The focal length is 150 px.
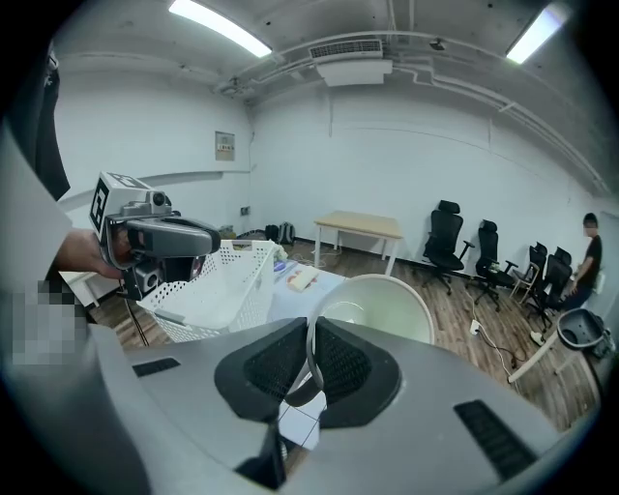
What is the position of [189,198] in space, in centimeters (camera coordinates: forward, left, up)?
(199.2, 207.0, 84.1)

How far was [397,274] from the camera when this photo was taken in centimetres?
204.5

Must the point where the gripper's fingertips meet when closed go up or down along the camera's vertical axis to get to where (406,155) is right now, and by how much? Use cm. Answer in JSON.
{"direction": "up", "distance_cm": 145.1}

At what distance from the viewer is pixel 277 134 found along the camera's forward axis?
7.982 ft

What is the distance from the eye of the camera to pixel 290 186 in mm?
2730

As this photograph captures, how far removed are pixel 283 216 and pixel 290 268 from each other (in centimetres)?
248.4

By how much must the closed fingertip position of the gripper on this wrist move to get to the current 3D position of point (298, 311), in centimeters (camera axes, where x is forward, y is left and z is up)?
(38.0, 3.7, -17.0)

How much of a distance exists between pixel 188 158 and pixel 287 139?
5.878ft

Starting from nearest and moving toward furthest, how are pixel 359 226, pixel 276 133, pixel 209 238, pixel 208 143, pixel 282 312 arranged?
1. pixel 209 238
2. pixel 282 312
3. pixel 359 226
4. pixel 208 143
5. pixel 276 133

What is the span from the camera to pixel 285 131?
2.351 metres

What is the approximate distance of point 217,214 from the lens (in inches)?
100.69

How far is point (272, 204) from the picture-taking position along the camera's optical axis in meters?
3.040

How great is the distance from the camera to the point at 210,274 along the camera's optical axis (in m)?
0.481

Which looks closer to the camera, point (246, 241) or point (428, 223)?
point (246, 241)

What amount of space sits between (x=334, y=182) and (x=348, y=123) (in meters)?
1.026

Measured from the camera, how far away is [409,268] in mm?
2179

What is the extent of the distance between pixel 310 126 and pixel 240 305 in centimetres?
296.3

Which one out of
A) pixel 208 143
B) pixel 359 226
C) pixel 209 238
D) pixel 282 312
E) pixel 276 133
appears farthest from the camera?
pixel 276 133

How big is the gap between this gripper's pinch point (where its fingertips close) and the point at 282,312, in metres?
0.417

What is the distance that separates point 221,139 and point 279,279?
3042 mm

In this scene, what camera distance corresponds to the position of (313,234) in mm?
2919

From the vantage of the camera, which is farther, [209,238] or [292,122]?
[292,122]

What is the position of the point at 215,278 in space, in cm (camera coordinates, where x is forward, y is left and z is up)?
(50.8, 37.6, -12.1)

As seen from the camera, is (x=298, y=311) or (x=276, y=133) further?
(x=276, y=133)

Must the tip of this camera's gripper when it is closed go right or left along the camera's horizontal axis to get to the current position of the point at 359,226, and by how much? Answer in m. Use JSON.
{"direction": "right", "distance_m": 0.552}

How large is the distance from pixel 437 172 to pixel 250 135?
3.618 m

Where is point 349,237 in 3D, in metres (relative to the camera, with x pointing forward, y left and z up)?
(2.611, -0.704, 0.196)
